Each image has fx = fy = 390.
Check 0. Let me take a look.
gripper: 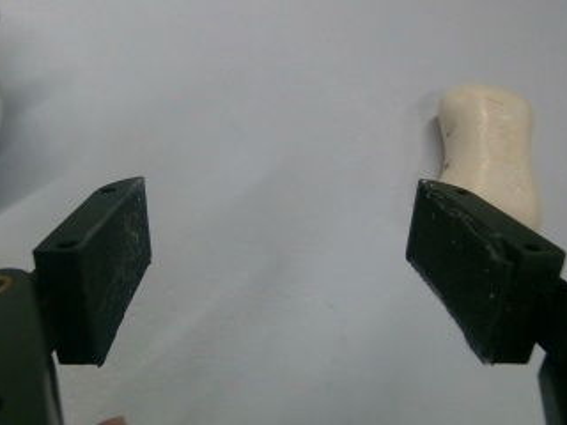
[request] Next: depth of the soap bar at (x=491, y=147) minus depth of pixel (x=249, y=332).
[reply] The distance from the camera to the soap bar at (x=491, y=147) exceeds that to pixel (x=249, y=332) by 2.7 centimetres.
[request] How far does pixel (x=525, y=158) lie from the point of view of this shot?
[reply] The distance from the camera to pixel (x=525, y=158) is 19.6 centimetres.
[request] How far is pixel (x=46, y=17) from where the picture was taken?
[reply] Measured from the camera, pixel (x=46, y=17) is 22.5 centimetres away.
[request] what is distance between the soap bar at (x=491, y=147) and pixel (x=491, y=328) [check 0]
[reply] A straight line from the soap bar at (x=491, y=147) to pixel (x=491, y=328) would be 14.2 centimetres long.
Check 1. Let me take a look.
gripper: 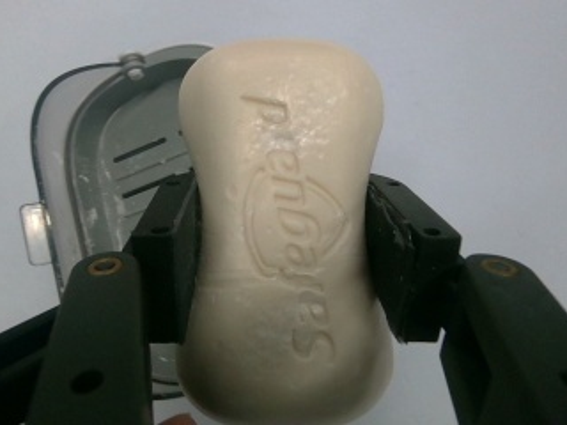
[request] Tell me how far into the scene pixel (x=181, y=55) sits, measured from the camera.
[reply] The distance between the lens and pixel (x=181, y=55) is 14.3 centimetres.
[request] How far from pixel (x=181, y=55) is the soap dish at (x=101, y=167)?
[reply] The Euclidean distance from the soap dish at (x=101, y=167) to pixel (x=181, y=55) measures 5.5 centimetres.
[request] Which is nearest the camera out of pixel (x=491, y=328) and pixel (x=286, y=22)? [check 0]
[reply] Depth-wise, of pixel (x=491, y=328) and pixel (x=286, y=22), the nearer is pixel (x=491, y=328).
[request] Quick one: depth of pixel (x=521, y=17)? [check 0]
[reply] The distance between the lens and pixel (x=521, y=17) is 29.2 centimetres.
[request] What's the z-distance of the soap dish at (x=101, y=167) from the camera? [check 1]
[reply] The camera sees the soap dish at (x=101, y=167) at a depth of 15.2 centimetres.
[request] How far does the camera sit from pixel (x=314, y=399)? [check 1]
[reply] From the lens, pixel (x=314, y=399) is about 7.3 centimetres away.
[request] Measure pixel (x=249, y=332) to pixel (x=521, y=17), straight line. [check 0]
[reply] Going straight from pixel (x=249, y=332) to pixel (x=521, y=17) covers 29.8 centimetres.
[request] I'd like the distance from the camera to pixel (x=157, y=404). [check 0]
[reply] Pixel (x=157, y=404) has a depth from the camera of 15.1 centimetres.
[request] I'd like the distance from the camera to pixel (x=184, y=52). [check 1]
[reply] The range from the camera to pixel (x=184, y=52) is 14.4 centimetres.
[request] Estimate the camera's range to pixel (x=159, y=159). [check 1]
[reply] Seen from the camera, pixel (x=159, y=159) lies at a depth of 15.1 centimetres.
